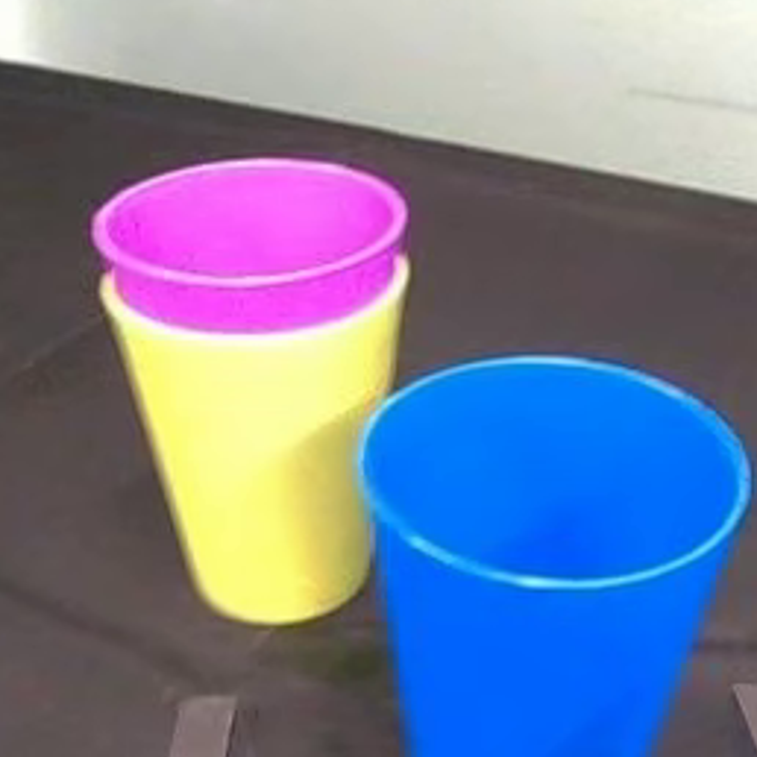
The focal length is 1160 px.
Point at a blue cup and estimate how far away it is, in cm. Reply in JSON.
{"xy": [558, 503], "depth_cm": 22.7}
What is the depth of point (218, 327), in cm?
21.8
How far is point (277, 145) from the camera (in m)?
0.54
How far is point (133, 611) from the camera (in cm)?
28.0
